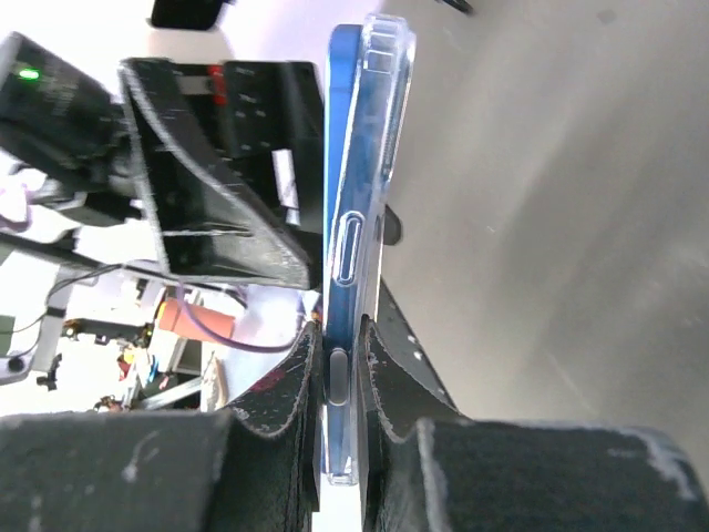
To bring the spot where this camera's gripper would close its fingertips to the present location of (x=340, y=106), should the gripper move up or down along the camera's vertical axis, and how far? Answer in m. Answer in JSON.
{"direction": "up", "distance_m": 0.056}

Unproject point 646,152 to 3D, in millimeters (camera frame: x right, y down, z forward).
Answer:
(145, -58, 213)

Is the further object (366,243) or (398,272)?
(398,272)

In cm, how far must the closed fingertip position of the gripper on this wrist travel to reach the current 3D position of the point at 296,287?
4.3

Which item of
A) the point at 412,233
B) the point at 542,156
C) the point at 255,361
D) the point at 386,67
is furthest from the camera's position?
the point at 255,361

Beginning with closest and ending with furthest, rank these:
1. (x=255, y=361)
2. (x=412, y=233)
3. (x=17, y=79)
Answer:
(x=17, y=79)
(x=412, y=233)
(x=255, y=361)

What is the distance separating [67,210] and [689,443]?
1.262 feet

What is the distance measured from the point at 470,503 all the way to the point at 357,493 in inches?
14.04

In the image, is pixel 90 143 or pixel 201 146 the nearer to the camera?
pixel 201 146

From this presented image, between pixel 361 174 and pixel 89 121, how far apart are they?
0.21 m

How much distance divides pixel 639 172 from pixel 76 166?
0.31m

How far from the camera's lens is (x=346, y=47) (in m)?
0.09

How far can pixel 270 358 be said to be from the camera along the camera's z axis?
0.62m

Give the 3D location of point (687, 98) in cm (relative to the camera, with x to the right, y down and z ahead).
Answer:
(15.6, -8.1, 20.2)

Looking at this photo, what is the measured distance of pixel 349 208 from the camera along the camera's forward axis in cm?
10.5

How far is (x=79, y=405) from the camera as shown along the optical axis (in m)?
3.24

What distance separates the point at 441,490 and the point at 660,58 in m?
0.27

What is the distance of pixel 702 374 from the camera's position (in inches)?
6.69

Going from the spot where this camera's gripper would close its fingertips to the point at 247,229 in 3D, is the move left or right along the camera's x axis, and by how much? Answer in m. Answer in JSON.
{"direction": "left", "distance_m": 0.043}

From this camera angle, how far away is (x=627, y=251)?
0.685 ft

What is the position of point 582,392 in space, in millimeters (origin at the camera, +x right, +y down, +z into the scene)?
(112, 60, 211)

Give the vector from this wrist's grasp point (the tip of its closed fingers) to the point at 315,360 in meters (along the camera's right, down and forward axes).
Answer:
(-0.006, 0.002, -0.042)

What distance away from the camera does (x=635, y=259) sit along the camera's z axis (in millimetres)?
204

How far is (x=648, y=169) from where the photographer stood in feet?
0.69

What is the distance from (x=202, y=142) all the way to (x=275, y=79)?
3.24 inches

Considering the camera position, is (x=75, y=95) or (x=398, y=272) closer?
(x=75, y=95)

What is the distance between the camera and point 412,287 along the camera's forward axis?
1.186 ft
